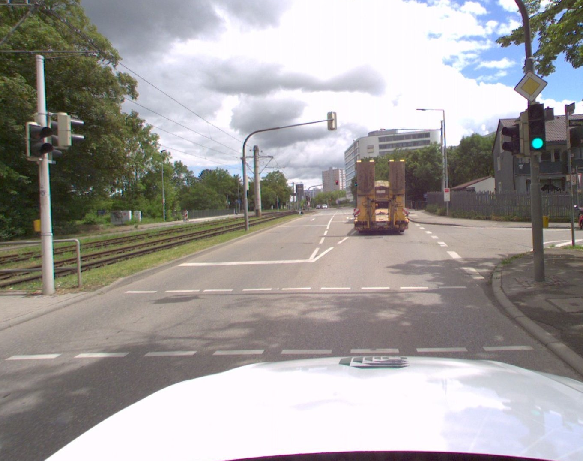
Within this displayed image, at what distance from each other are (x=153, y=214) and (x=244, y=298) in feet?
152

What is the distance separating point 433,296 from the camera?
6.48 m

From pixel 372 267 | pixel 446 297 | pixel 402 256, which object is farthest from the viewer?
pixel 402 256

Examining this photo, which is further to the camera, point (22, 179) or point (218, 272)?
point (22, 179)

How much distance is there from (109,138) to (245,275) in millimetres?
26619

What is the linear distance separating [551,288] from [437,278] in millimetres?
2209

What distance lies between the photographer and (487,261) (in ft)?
32.2

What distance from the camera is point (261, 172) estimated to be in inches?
1999

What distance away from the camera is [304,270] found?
31.2ft

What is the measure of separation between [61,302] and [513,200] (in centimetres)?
2538

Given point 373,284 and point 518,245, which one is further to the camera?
point 518,245

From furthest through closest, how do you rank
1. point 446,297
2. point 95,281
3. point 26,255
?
point 26,255
point 95,281
point 446,297

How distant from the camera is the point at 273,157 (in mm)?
50440

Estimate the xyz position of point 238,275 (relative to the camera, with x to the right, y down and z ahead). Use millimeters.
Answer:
(-1027, 922, 9269)

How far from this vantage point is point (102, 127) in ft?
101

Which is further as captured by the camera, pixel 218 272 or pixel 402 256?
pixel 402 256

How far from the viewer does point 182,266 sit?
11.1m

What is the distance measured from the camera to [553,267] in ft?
25.0

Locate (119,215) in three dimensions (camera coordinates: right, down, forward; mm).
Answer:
(-17593, -1776, 48231)

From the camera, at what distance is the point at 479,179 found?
45992 mm

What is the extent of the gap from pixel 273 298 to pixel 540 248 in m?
9.67

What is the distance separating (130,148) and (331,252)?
76.8ft

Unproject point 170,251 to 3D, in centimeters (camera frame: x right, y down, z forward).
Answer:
(-389, 63, 1510)
